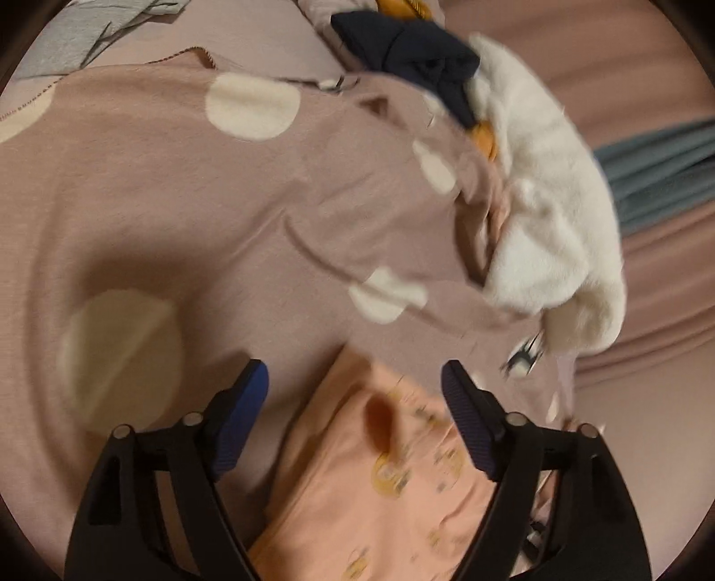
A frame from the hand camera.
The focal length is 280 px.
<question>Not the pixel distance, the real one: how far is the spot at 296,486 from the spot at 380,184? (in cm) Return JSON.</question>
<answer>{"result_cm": 18.4}</answer>
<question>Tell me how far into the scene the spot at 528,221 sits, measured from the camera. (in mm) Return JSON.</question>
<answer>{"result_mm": 272}</answer>
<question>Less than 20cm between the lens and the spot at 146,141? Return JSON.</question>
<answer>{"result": true}</answer>
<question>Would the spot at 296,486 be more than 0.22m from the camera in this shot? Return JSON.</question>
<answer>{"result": false}</answer>
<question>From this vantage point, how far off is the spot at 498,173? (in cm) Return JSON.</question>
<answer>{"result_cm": 26.5}</answer>
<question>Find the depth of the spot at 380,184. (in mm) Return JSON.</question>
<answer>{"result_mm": 176}</answer>
